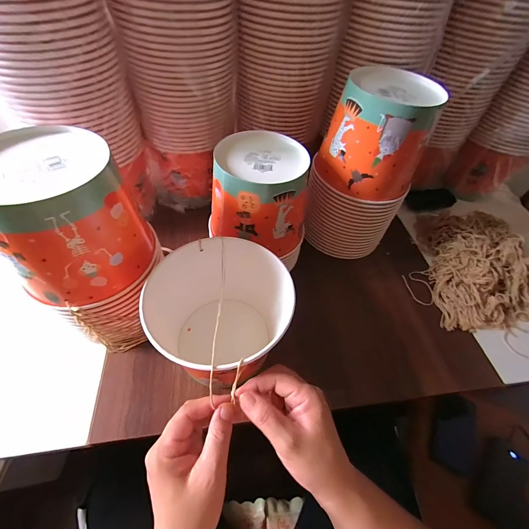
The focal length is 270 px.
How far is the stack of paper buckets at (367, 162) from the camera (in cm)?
46.4
